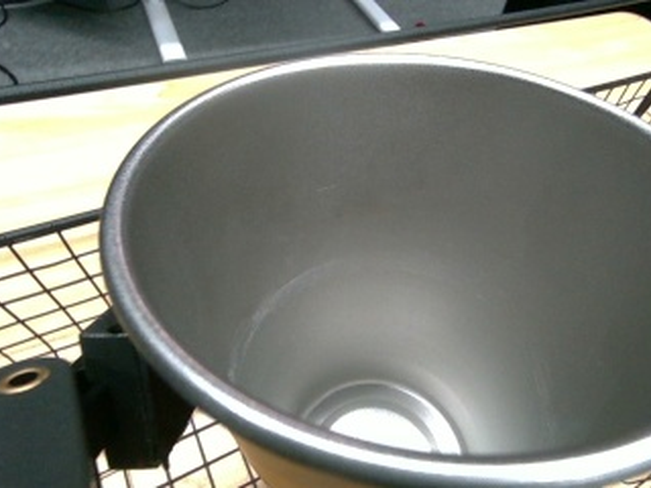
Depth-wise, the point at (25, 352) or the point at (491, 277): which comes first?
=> point at (491, 277)
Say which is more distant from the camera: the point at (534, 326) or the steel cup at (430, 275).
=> steel cup at (430, 275)
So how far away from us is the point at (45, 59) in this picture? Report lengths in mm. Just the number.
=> 1297
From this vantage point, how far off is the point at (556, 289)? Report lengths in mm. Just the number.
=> 87
